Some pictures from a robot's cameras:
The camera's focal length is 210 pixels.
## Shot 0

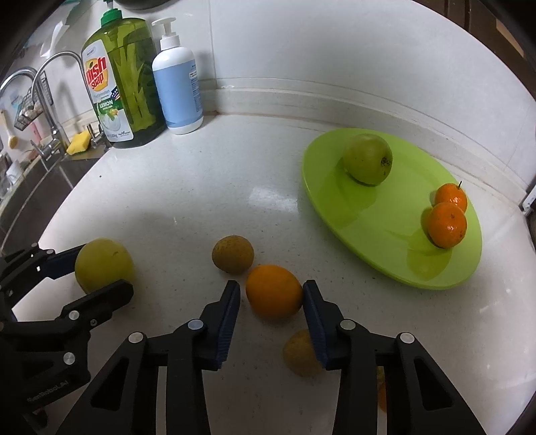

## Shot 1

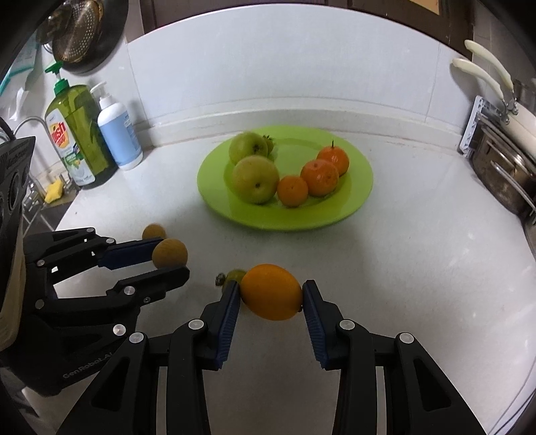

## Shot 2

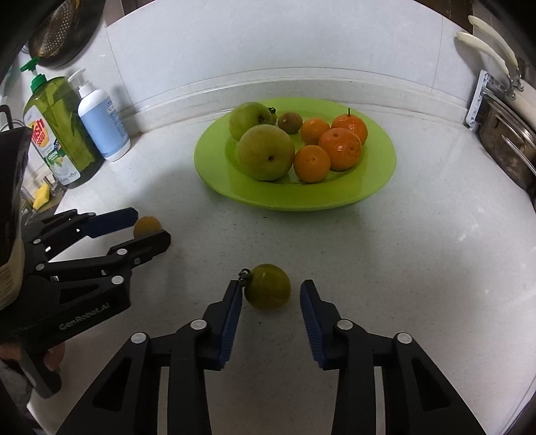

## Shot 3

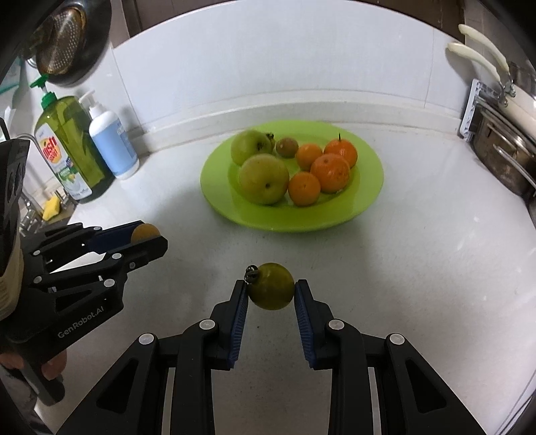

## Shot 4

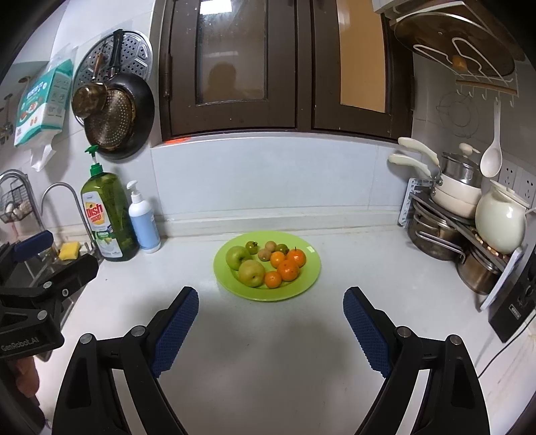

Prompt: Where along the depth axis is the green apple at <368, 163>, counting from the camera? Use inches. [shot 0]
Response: 6.5

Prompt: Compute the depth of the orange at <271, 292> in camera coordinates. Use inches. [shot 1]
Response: 4.4

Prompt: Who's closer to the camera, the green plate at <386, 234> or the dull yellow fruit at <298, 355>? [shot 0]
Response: dull yellow fruit

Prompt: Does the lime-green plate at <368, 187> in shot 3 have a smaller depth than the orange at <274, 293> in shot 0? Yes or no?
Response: No.

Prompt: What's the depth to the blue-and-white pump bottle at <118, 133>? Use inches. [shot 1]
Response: 10.3

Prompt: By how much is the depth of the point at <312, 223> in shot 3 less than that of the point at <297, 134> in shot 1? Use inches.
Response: 5.1

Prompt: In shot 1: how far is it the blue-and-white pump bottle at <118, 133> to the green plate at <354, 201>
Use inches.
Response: 15.4

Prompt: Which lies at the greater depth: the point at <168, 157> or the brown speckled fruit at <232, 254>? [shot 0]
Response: point at <168, 157>

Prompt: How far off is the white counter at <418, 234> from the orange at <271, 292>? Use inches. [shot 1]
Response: 7.5

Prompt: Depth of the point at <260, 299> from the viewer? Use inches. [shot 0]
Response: 4.4

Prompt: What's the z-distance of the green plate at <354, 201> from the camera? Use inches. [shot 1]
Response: 8.0

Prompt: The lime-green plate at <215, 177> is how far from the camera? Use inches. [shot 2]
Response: 7.1

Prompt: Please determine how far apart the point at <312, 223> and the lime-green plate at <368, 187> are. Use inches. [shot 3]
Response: 3.2

